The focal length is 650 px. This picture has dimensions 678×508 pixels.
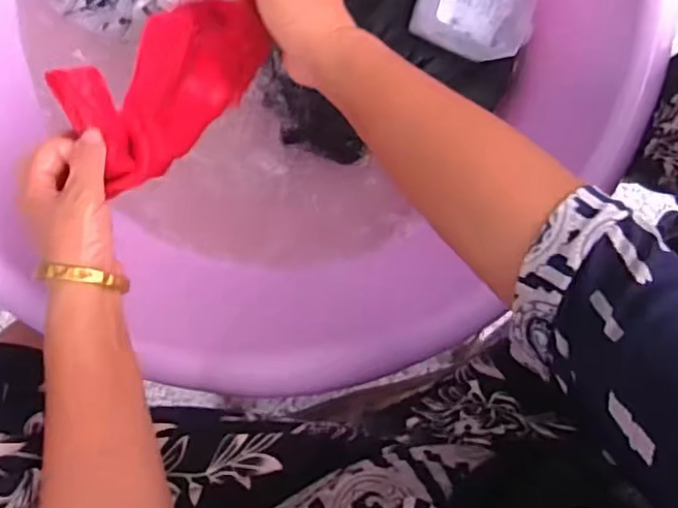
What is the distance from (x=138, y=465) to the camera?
37.4cm

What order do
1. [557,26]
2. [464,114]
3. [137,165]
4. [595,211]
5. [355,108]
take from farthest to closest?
[557,26]
[137,165]
[355,108]
[464,114]
[595,211]

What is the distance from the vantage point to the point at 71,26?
22.17 inches

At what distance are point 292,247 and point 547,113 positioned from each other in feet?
0.841

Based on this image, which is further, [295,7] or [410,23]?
[410,23]

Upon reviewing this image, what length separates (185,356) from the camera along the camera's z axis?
0.472 metres

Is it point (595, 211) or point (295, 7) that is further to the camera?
point (295, 7)

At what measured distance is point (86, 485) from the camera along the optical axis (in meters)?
0.356

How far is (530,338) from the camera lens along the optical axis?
1.106 ft

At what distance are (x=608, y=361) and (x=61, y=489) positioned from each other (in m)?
0.285

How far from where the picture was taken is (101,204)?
40.4 centimetres

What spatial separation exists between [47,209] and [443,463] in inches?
11.18

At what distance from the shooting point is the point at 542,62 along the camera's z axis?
0.539 metres

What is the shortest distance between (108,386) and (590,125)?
37.6 centimetres

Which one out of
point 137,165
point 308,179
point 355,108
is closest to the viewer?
point 355,108

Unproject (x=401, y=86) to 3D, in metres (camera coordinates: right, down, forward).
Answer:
(0.036, -0.097, 0.367)

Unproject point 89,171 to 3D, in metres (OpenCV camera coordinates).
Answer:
(-0.161, -0.053, 0.408)

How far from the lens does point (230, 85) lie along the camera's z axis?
0.466 metres

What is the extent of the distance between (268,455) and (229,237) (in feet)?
0.806

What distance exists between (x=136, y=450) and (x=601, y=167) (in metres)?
0.361

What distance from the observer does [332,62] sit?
0.389 meters

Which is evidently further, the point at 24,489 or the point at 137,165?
the point at 137,165

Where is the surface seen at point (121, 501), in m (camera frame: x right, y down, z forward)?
(-0.119, 0.134, 0.360)
